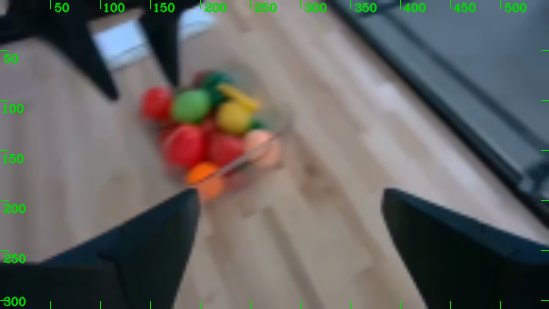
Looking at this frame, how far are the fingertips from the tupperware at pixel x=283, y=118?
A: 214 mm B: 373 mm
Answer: B
